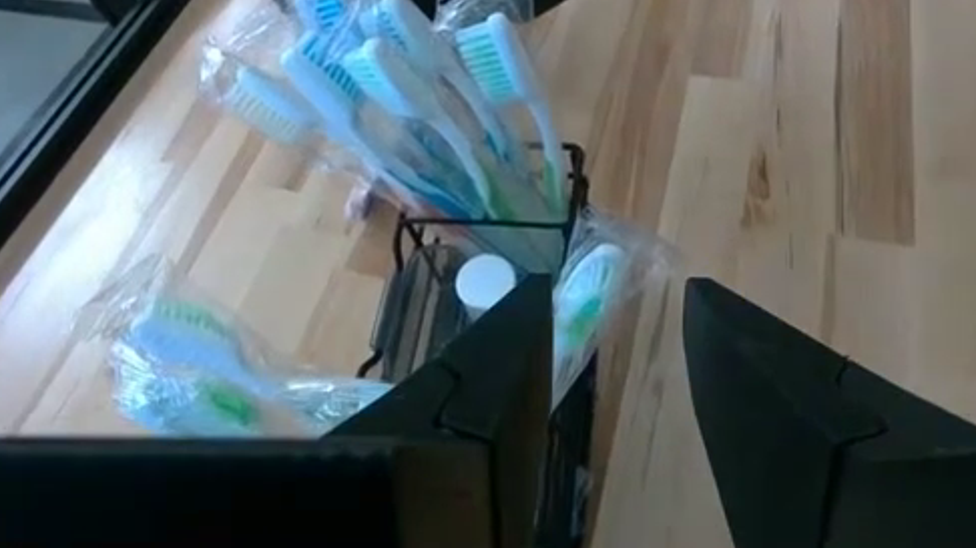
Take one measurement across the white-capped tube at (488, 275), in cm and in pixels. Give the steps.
True span ~ 2.2 cm
Endpoints: (460, 300), (506, 261)
Apparent span = sqrt((506 - 460)**2 + (300 - 261)**2) = 60 px
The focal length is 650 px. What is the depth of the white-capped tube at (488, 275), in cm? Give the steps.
Depth = focal length * true span / apparent span = 650 * 2.2 / 60 = 23.8 cm
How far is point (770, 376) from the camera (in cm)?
7.1
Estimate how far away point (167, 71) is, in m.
0.49
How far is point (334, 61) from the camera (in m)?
0.19
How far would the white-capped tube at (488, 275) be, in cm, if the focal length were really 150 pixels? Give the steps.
Depth = focal length * true span / apparent span = 150 * 2.2 / 60 = 5.5 cm
